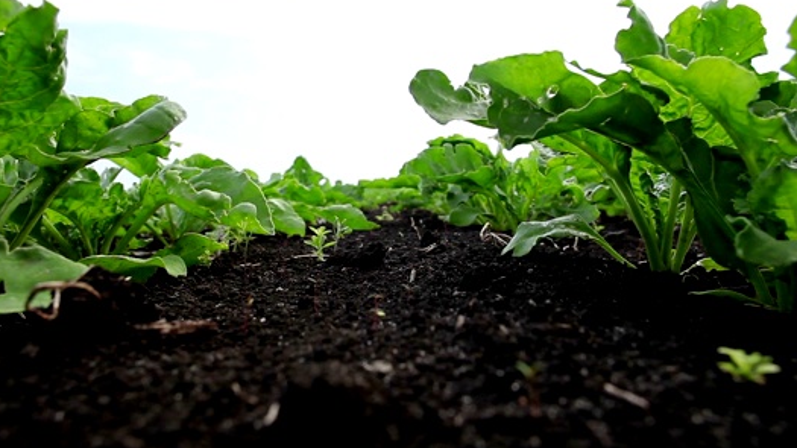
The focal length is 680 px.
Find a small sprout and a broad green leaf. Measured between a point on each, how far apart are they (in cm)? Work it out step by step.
Small sprout: pixel (747, 365), depth: about 33.4 cm
Broad green leaf: pixel (730, 107), depth: about 41.8 cm
Offset across the image: about 14.7 cm
Depth offset = 41.8 - 33.4 = 8.4 cm
Distance = sqrt(offset across the image^2 + depth offset^2) = sqrt(14.7^2 + 8.4^2) = 16.9 cm
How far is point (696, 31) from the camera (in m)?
0.538
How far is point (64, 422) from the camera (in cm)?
32.1
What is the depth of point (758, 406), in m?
0.325
